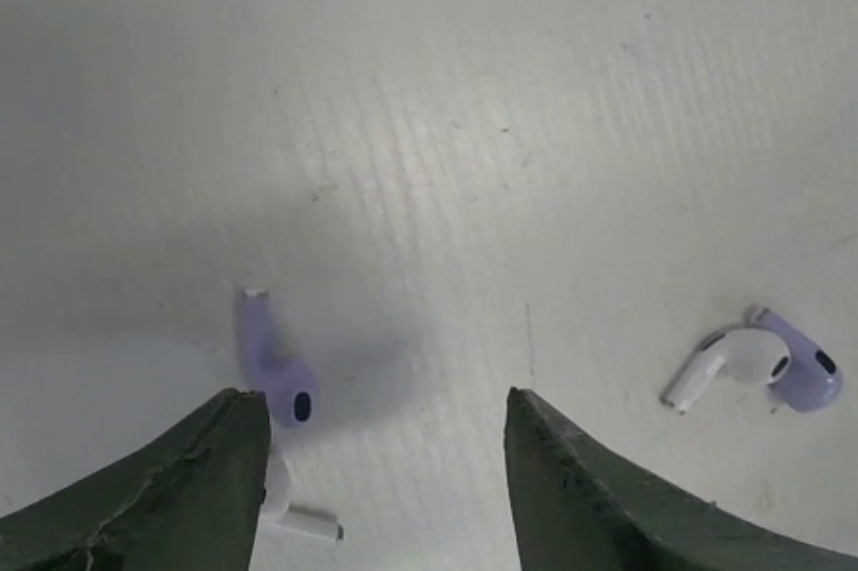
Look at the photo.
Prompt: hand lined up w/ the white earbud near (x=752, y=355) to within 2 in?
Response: No.

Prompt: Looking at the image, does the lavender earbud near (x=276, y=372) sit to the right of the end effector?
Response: No.

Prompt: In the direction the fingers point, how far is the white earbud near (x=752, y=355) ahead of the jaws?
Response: Looks like 34 mm.

